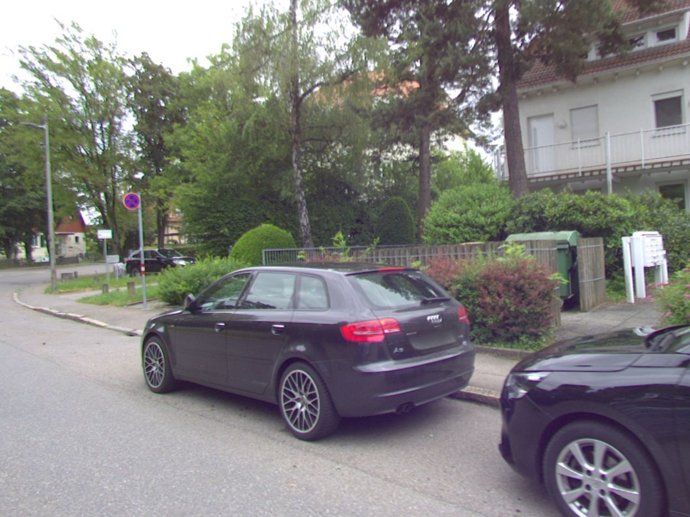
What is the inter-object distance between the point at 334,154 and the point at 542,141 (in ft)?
30.9

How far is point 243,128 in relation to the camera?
19754mm

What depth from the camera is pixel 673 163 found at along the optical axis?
15.9 meters

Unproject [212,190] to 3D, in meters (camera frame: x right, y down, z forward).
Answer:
(-4.44, -2.25, 19.24)

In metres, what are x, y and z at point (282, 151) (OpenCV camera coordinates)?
(-2.24, -3.80, 20.37)

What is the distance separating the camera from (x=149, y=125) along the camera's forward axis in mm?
38283

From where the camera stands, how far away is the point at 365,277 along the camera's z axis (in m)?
4.47

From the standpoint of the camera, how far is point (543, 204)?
11573mm

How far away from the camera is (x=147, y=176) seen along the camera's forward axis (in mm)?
42632

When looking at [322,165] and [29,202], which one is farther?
[29,202]

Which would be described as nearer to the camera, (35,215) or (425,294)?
(425,294)

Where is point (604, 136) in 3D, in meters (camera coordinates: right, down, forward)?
(8.69, -3.99, 17.66)

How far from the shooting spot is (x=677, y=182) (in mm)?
18270

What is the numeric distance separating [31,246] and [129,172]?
93.1ft

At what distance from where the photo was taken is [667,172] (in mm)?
16480

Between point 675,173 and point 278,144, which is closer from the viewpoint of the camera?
point 675,173

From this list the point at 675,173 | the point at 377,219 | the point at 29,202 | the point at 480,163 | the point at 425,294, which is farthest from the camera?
the point at 29,202

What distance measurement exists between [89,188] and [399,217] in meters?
24.5

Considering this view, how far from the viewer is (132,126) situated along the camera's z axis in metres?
36.6

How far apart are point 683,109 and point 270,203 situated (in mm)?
14465

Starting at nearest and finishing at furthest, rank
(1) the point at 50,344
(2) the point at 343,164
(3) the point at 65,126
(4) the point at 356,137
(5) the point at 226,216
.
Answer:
1. (1) the point at 50,344
2. (5) the point at 226,216
3. (4) the point at 356,137
4. (2) the point at 343,164
5. (3) the point at 65,126

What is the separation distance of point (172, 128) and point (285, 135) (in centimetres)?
2044

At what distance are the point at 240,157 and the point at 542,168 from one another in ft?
33.9
